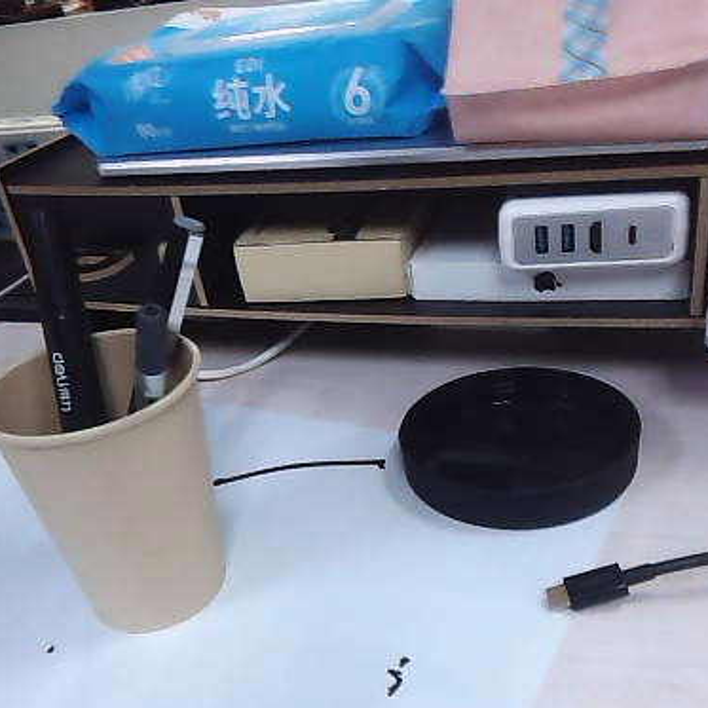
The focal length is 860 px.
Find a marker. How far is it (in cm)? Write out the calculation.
Position in the image: (55, 283)
Edges: (42, 322), (86, 313)
Apparent size = sqrt((86 - 42)^2 + (322 - 313)^2) = 45 px
True size: about 1.5 cm
Distance = focal length * true size / apparent size = 860 * 1.5 / 45 = 28.7 cm
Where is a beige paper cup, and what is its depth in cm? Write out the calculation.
Position in the image: (120, 492)
Edges: (46, 526), (204, 428)
Apparent size = sqrt((204 - 46)^2 + (526 - 428)^2) = 186 px
True size: about 6.3 cm
Distance = focal length * true size / apparent size = 860 * 6.3 / 186 = 29.1 cm
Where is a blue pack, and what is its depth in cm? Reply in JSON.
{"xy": [327, 67], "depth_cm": 37.9}
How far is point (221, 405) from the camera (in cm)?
45.7
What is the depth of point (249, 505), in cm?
37.6
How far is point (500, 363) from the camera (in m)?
0.45
